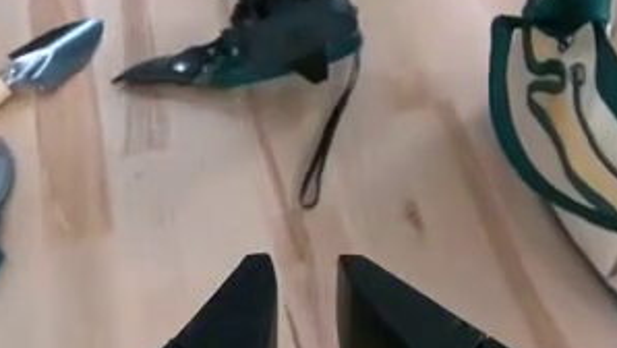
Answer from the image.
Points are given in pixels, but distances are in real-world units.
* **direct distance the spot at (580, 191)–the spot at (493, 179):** 0.098 meters.
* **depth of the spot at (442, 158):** 0.409 meters.
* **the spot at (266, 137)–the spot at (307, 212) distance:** 0.058 meters.
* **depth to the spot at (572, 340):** 0.355 meters.
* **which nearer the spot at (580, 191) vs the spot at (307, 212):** The spot at (580, 191).
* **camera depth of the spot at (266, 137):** 0.422 meters.
